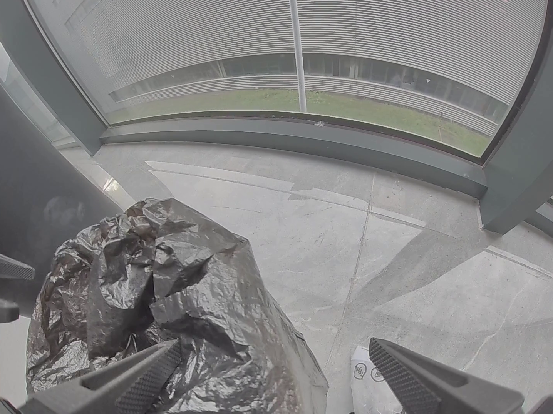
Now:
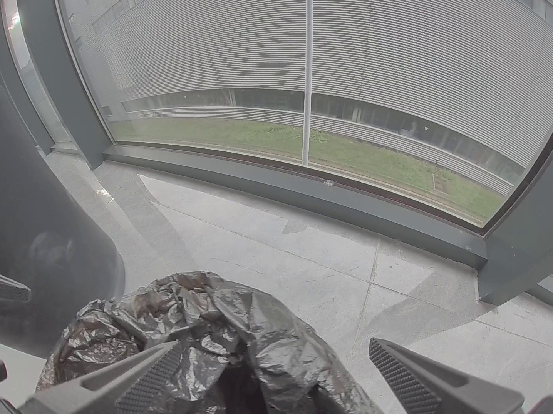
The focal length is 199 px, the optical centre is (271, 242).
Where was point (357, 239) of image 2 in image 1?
[353, 174]
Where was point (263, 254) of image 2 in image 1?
[261, 196]
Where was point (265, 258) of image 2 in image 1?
[264, 199]
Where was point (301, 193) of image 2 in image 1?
[293, 137]
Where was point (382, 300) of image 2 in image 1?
[382, 227]
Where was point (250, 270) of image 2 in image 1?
[250, 212]
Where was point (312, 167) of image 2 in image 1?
[303, 112]
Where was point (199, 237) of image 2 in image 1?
[200, 191]
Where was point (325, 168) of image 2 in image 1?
[315, 111]
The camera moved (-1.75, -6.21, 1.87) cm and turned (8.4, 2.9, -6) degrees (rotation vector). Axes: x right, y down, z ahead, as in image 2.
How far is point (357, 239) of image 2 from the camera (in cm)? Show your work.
Match in image 1: (353, 174)
Lens distortion: too large to triangulate
Depth ~ 40.1 cm
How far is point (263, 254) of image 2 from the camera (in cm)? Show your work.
Match in image 1: (261, 196)
Lens distortion: small
Corrected for the turn = (261, 196) rotated by (-8.4, -2.9, 6) degrees = (254, 224)
Disparity in y = 224 - 254 = -30 px
Pixels from centre = 224 - 242 = -18 px
Depth = (focal length * move down - pixels from centre * move ahead) / disparity = (199 * (-6.21) - (-18) * 1.87) / (-30) = (-1235.79 - (-33.66)) / (-30) = -1202.13 / (-30) = 40.1 cm
